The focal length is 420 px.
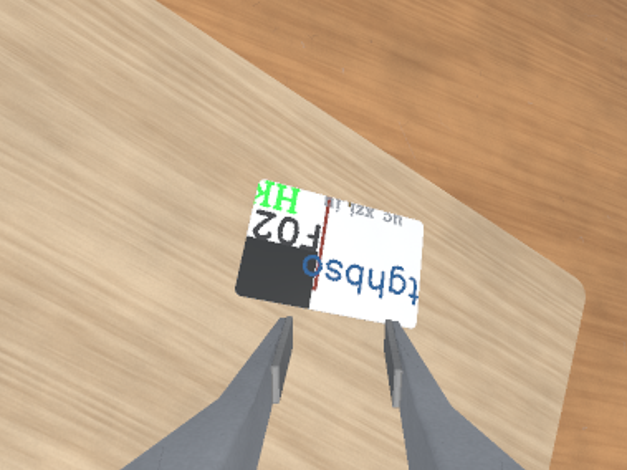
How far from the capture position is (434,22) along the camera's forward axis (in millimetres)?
254

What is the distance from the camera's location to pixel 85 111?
182 mm

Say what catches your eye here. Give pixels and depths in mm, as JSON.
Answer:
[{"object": "card", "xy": [331, 255], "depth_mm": 196}]

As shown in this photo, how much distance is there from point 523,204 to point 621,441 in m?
0.133

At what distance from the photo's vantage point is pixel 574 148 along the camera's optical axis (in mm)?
262

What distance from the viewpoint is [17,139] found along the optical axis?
17.2 cm

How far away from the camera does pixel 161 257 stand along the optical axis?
0.176m

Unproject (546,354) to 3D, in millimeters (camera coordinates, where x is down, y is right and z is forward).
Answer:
(63, 122, 217)

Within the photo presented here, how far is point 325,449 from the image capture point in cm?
17.6

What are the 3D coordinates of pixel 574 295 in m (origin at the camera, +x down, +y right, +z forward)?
(0.034, 0.148, 0.232)

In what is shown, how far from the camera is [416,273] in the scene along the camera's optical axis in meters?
0.206

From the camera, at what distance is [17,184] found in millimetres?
168
